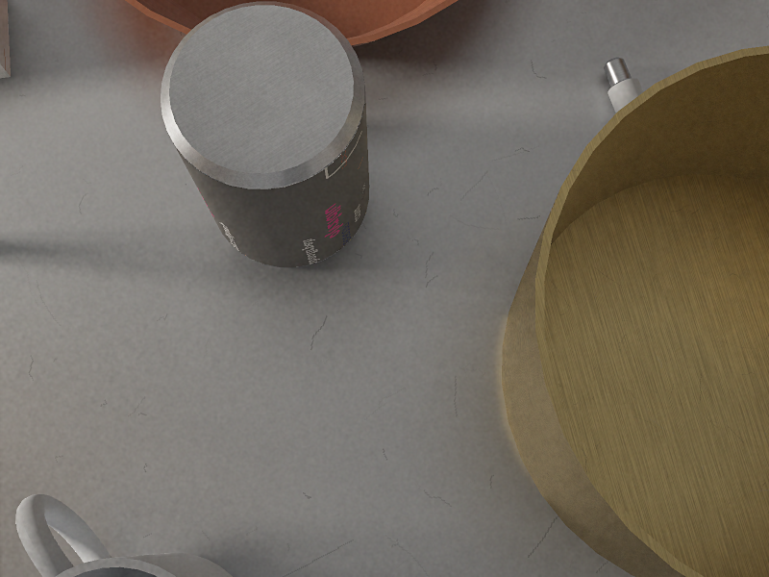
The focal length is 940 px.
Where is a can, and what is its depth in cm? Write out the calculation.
Pixel: (272, 130)
Edges: (193, 177), (364, 85)
Size in the image = √((364 − 193)² + (177 − 85)²) = 194 px
True size ≈ 7.1 cm
Distance from the camera = focal length × true size ÷ size in the image = 940 × 7.1 ÷ 194 = 34.4 cm
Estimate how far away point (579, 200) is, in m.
0.397
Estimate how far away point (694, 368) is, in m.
0.417
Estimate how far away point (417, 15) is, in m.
0.420
